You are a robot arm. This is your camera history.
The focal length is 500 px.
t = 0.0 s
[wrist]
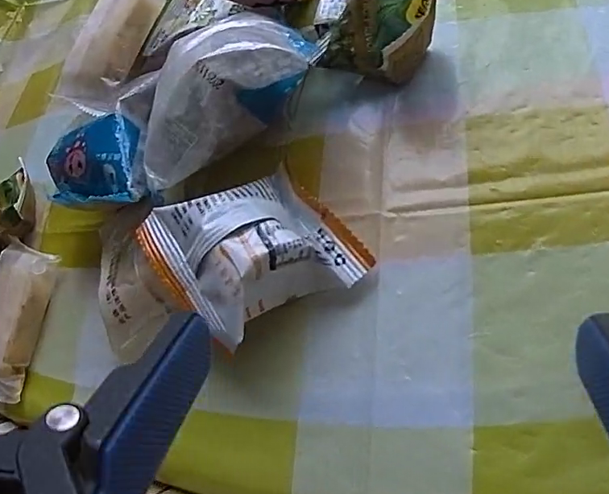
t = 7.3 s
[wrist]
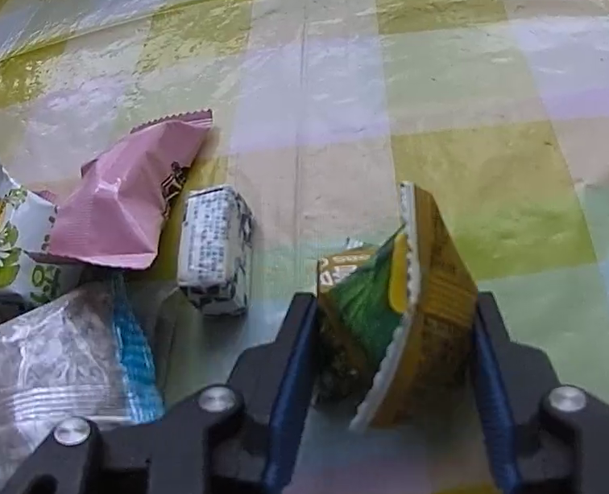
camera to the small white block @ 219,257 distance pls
12.8 cm
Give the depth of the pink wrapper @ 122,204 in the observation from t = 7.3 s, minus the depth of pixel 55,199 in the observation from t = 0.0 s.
-8.9 cm
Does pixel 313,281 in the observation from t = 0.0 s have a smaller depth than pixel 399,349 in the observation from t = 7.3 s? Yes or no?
no
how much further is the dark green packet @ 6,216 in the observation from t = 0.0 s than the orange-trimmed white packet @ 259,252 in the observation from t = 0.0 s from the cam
9.7 cm
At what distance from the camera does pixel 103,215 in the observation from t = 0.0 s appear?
23.4 cm
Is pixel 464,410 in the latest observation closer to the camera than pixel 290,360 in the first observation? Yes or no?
yes
